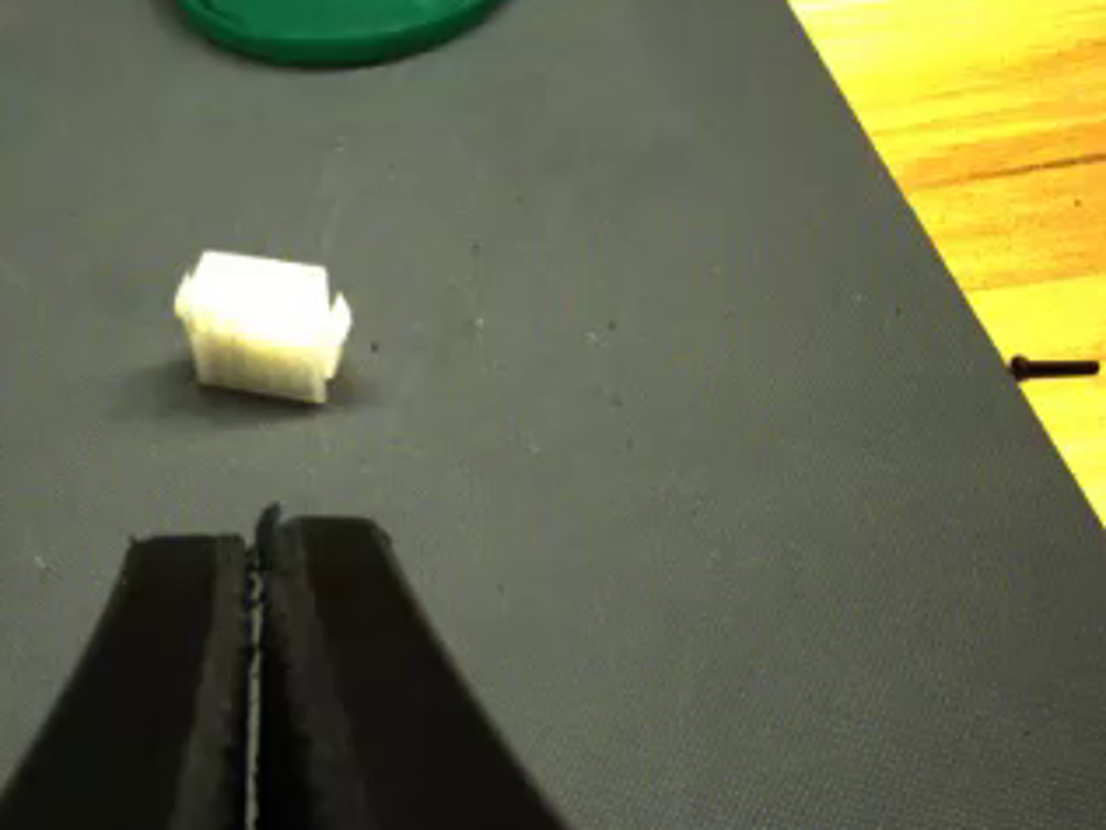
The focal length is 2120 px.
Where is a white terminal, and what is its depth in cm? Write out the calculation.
Position in the image: (264, 323)
Endpoints: (249, 389), (271, 261)
Apparent size = √((271 − 249)² + (389 − 261)²) = 130 px
Real size ≈ 2.1 cm
Distance from the camera = focal length × real size ÷ apparent size = 2120 × 2.1 ÷ 130 = 34.2 cm
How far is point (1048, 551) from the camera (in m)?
0.300
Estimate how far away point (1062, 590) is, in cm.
29.5
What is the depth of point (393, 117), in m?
0.374
